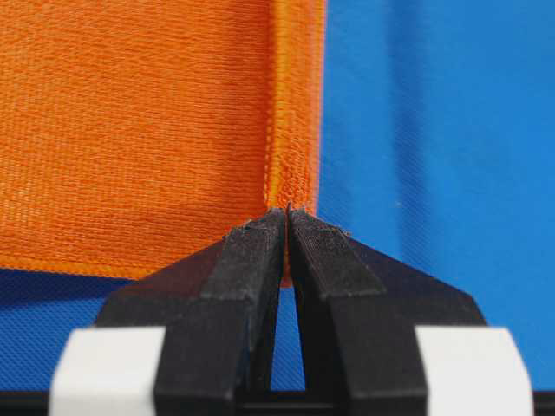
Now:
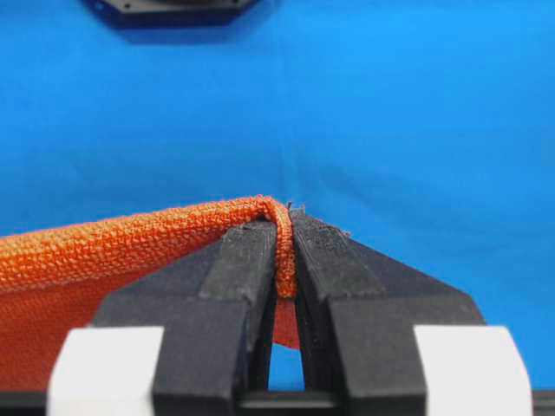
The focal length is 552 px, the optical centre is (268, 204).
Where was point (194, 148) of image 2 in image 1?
out of view
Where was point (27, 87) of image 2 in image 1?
out of view
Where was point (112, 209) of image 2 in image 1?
out of view
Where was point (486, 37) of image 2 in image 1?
out of view
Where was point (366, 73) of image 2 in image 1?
out of view
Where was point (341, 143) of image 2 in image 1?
out of view
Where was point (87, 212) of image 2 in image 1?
out of view
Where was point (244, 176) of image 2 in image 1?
out of view
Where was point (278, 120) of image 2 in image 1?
out of view
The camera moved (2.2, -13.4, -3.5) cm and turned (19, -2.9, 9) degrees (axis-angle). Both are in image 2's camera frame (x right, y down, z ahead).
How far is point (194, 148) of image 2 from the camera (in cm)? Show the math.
In image 1: out of view, so can't triangulate
Depth: about 37.1 cm
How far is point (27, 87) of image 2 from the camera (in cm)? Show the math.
In image 1: out of view, so can't triangulate
Depth: about 40.0 cm
